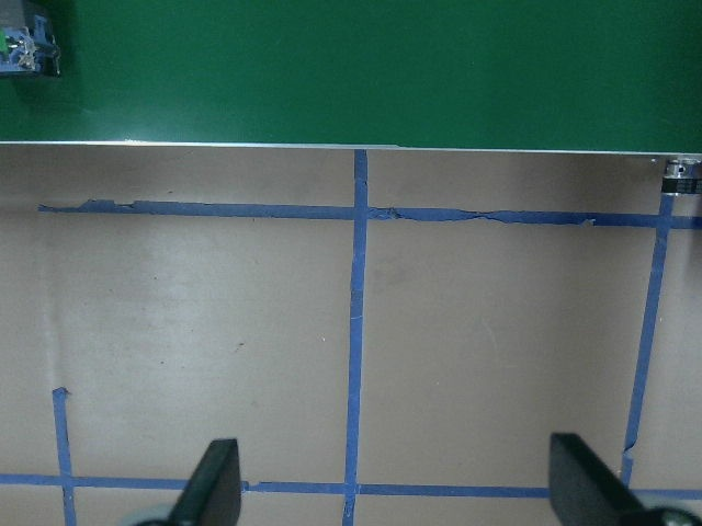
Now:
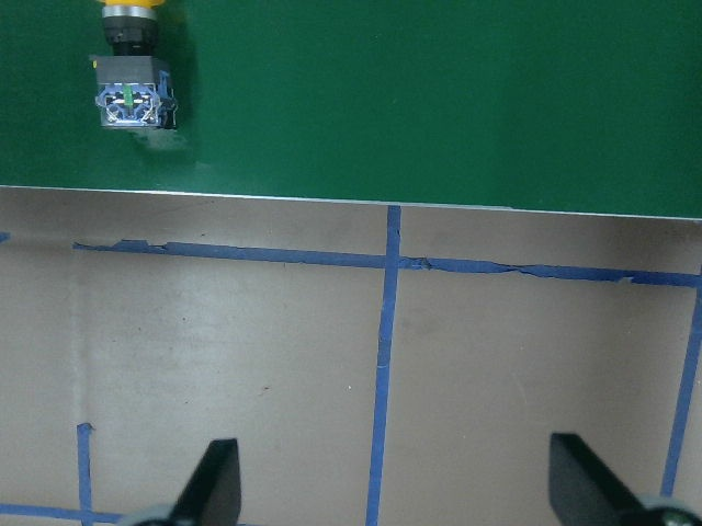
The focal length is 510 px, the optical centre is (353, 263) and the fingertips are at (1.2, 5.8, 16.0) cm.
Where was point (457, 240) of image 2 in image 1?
[424, 189]
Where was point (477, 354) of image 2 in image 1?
[447, 301]
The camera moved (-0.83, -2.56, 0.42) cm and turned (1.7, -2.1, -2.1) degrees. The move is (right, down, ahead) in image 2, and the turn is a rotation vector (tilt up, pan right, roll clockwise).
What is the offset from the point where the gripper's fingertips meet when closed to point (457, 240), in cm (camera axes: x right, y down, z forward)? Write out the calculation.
Same point in image 1: (424, 189)
Lens distortion: small
Without the rotation = (424, 189) rotated by (-1.7, 2.1, 2.1) degrees = (445, 207)
Parallax in y = 207 − 240 = -33 px
Pixels from centre = 207 − 263 = -56 px
Depth = (focal length × move down − pixels from centre × move ahead) / parallax = (510 × (-2.56) − (-56) × 0.42) / (-33) = (-1305.6 − (-23.52)) / (-33) = -1282.08 / (-33) = 38.9 cm
Right of the camera = (x − centre x) × depth / focal length = (457 − 353) × 38.9 / 510 = 7.9 cm
Down from the camera = (y − centre y) × depth / focal length = (240 − 263) × 38.9 / 510 = -1.8 cm
Offset = (right, down, depth) − fingertips = (7.9, -1.8, 38.9) − (1.2, 5.8, 16.0) = (6.7, -7.6, 22.9) cm
Between the fingers? no
